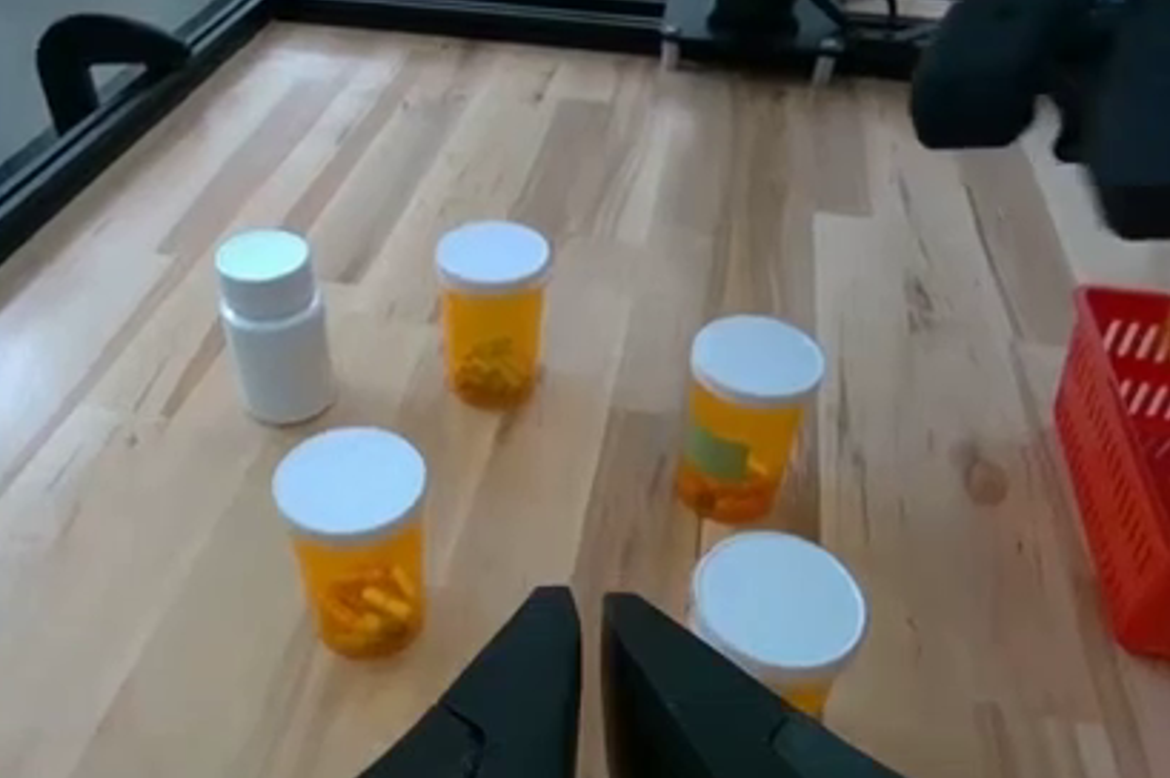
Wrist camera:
Q1. Is the breadth of the orange pill bottle at (350, 476) smaller than 0.7 inches? (yes/no)
A1. No

Q2. Tell me the distance from the viewpoint to the orange pill bottle at (350, 476).
A2. 11 inches

